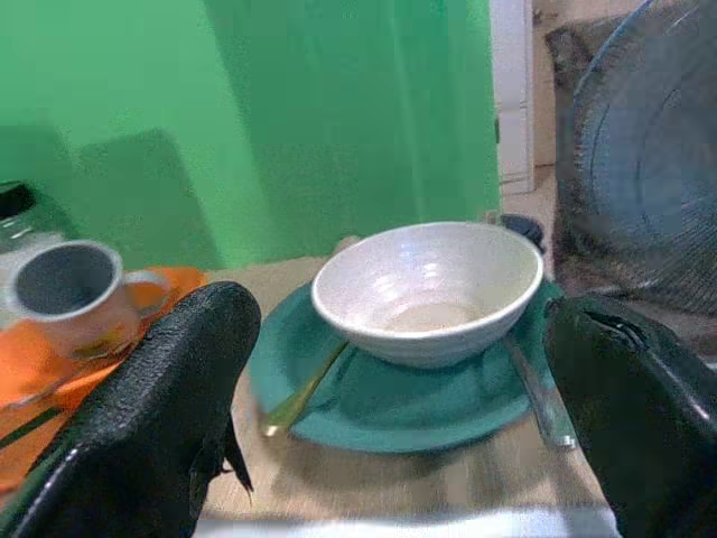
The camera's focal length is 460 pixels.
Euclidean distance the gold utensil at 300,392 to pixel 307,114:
27.6 centimetres
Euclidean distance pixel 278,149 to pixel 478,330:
30.2 centimetres
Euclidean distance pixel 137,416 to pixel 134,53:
46.6 centimetres
